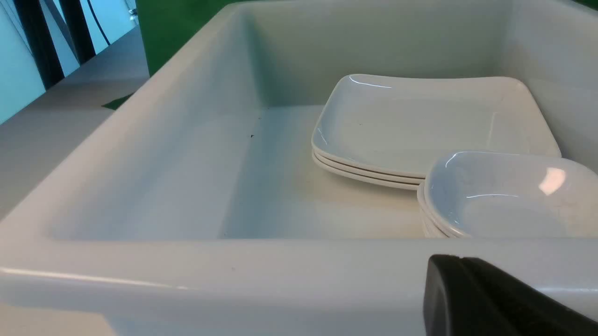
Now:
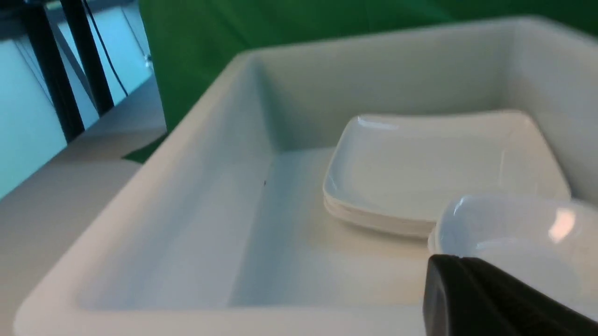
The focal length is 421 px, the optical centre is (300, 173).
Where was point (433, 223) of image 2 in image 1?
[422, 177]
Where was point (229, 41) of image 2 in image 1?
out of view
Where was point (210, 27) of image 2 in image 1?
out of view
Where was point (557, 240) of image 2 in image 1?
[547, 193]
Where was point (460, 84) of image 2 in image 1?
[455, 46]
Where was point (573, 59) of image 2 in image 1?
[571, 21]
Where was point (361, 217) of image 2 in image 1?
[350, 171]
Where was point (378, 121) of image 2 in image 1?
[370, 79]
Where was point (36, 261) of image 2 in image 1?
[10, 203]
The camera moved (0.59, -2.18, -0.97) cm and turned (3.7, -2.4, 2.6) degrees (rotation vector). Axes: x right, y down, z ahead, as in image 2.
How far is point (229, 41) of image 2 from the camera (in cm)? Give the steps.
In image 1: out of view, so can't triangulate
Depth ≈ 62.9 cm
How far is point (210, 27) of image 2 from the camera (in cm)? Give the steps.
In image 1: out of view, so can't triangulate
Depth ≈ 62.3 cm
